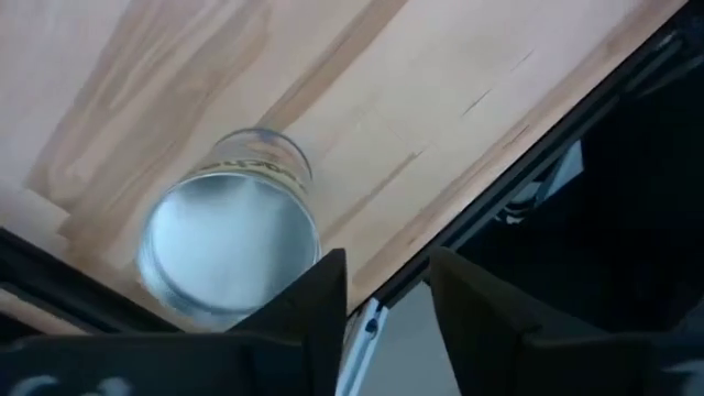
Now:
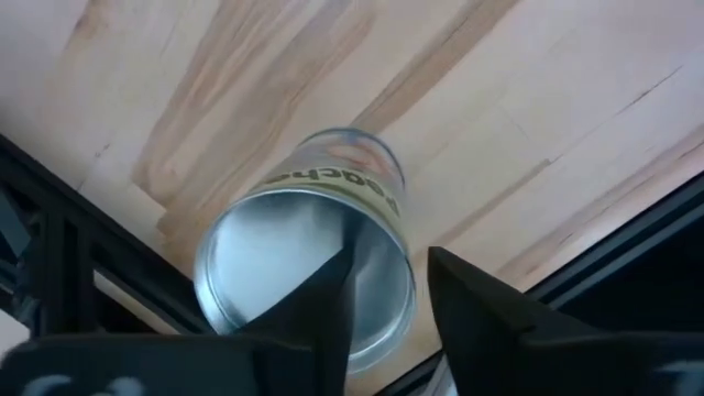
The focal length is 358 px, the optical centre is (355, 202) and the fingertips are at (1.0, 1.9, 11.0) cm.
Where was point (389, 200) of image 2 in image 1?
[301, 186]
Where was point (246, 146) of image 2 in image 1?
[156, 147]
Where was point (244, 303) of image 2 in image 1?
[183, 275]
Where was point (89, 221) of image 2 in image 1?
out of view
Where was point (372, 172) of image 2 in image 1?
[285, 163]
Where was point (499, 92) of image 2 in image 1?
[375, 99]
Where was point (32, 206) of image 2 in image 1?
out of view
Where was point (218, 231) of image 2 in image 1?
[156, 214]
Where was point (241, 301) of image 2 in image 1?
[180, 275]
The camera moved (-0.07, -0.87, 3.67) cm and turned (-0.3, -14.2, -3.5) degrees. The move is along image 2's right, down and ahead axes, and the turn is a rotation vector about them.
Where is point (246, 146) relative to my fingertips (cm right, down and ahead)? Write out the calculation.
Match in image 1: (156, 147)
Lens distortion: small, but the point shifts too little to triangulate reliably
Depth: about 20.1 cm
Right of the camera = (x - centre x) * depth / focal length = (246 - 355) * 20.1 / 358 = -6.1 cm
Down from the camera = (y - centre y) * depth / focal length = (146 - 202) * 20.1 / 358 = -3.1 cm
From the fingertips = (right, down, depth) - fingertips = (-6.1, -3.1, 20.1) - (1.0, 1.9, 11.0) = (-7.1, -5.0, 9.1) cm
Between the fingers? no
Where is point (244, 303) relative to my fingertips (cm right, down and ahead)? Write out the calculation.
Match in image 1: (183, 275)
Lens distortion: small
Without the rotation = (183, 275) rotated by (0.3, 14.2, 3.5) degrees = (279, 260)
Shift in y = 260 - 303 = -43 px
Pixels from centre = 260 - 202 = 58 px
Depth = (focal length * move down - pixels from centre * move ahead) / shift = (358 * (-0.87) - 58 * 3.67) / (-43) = (-311.46 - 212.86) / (-43) = -524.32 / (-43) = 12.2 cm
Right of the camera = (x - centre x) * depth / focal length = (244 - 355) * 12.2 / 358 = -3.8 cm
Down from the camera = (y - centre y) * depth / focal length = (303 - 202) * 12.2 / 358 = 3.4 cm
From the fingertips = (right, down, depth) - fingertips = (-3.8, 3.4, 12.2) - (1.0, 1.9, 11.0) = (-4.8, 1.5, 1.2) cm
Between the fingers? no
